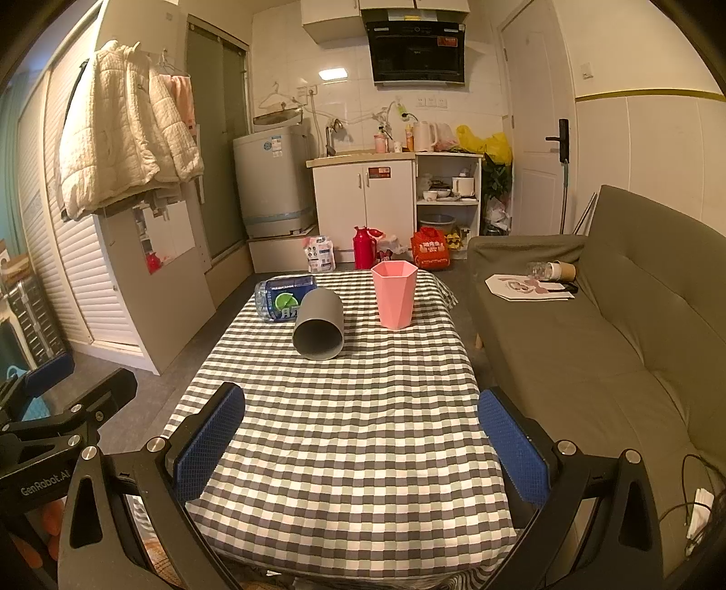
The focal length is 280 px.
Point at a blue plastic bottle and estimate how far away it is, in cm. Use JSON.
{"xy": [278, 297], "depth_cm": 46.1}
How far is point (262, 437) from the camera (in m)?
0.275
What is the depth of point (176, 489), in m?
0.051
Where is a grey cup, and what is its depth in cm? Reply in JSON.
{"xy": [318, 335], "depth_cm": 43.2}
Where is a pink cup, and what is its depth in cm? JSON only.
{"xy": [397, 306], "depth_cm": 41.6}
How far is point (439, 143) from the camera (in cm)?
174.1
